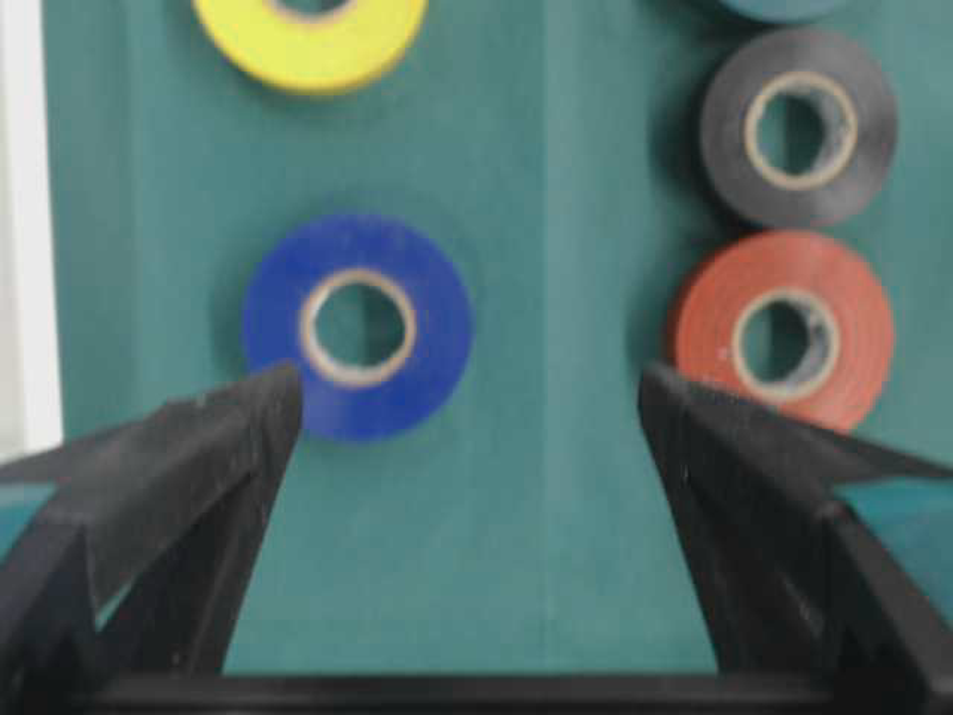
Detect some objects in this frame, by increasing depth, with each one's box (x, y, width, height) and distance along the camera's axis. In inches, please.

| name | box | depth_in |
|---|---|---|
| yellow tape roll | [194, 0, 233, 94] | 11.8 |
| blue tape roll | [244, 216, 227, 225] | 12.2 |
| black tape roll | [701, 28, 197, 200] | 12.3 |
| red tape roll | [669, 231, 226, 199] | 12.5 |

